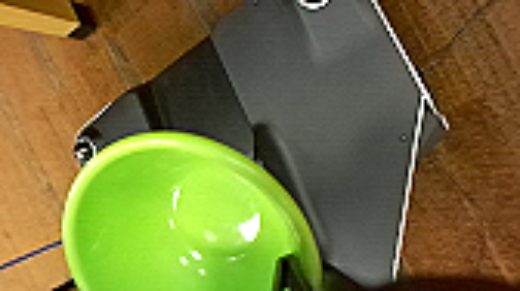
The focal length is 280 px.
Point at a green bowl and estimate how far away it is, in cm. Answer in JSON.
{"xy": [187, 212], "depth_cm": 15.7}
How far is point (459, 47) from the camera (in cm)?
58.3
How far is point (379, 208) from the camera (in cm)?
37.3
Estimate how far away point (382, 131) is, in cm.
36.8
